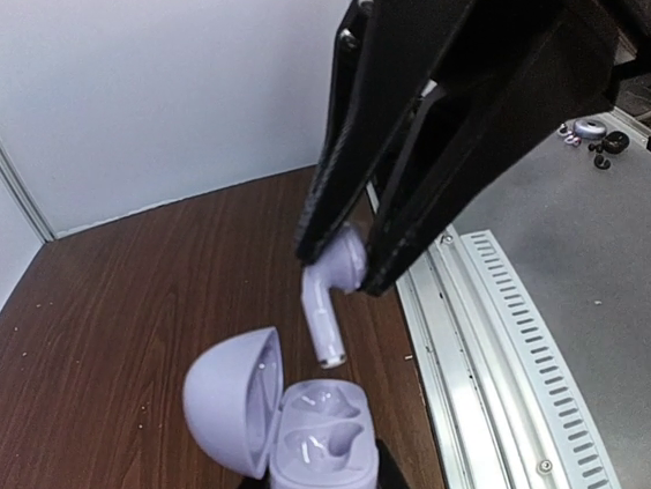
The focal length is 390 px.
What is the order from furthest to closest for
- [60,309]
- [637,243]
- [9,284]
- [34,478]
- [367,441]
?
1. [9,284]
2. [60,309]
3. [637,243]
4. [34,478]
5. [367,441]

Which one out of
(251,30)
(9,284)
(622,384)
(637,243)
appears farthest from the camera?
(9,284)

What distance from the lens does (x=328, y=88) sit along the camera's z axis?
25.27 inches

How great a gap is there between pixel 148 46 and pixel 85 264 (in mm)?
396

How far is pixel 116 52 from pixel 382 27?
2.274 ft

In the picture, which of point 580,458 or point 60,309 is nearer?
point 580,458

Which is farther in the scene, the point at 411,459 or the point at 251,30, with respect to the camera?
the point at 251,30

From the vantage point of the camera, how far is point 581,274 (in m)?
0.352

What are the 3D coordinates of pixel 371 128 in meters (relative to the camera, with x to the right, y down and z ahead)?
(0.009, -0.022, 0.072)

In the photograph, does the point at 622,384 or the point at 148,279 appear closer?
the point at 622,384

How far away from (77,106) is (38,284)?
346mm

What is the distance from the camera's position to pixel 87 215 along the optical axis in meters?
0.753

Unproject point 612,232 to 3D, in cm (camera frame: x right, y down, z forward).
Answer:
(34.8, -1.6, 38.3)

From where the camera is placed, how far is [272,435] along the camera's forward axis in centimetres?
7.1

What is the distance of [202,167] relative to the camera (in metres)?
0.713

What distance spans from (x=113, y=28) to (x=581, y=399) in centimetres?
81.4

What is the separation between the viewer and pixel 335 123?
0.328 ft

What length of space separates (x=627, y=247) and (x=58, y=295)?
0.828 m

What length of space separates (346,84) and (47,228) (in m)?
0.921

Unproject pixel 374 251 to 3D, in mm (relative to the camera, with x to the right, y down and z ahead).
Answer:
(11, 2, 85)

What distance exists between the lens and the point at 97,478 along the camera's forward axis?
0.286 metres

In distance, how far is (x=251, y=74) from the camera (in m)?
0.616

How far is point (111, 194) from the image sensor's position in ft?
2.389
